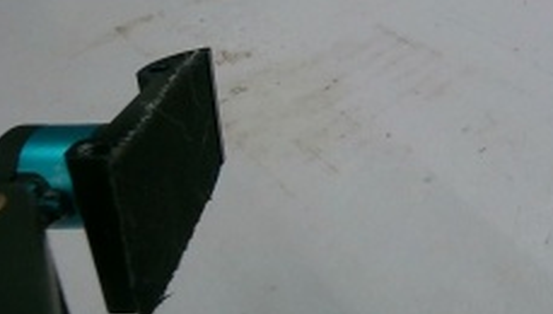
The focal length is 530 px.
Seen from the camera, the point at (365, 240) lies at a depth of 208 mm.
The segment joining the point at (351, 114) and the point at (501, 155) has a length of 75 mm.
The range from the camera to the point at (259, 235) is 216 mm.
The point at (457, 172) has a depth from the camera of 225 mm.
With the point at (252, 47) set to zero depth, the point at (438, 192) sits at -86 mm.
